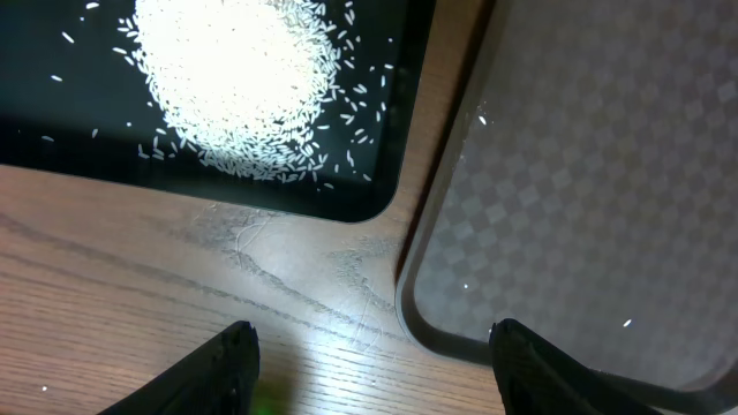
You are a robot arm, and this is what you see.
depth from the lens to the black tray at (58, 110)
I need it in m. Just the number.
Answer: 0.219
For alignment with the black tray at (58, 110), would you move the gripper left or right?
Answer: left
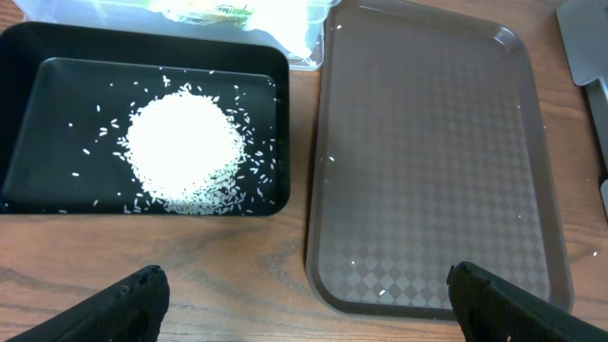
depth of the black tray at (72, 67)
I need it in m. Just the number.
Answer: 0.326
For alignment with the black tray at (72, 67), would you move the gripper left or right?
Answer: left
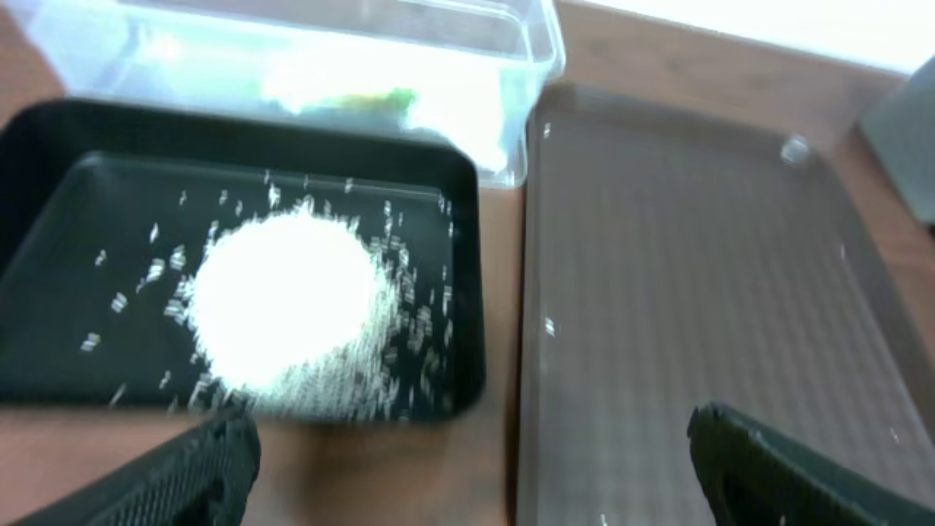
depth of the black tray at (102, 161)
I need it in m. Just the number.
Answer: 0.309
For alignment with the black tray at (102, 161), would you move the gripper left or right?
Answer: left
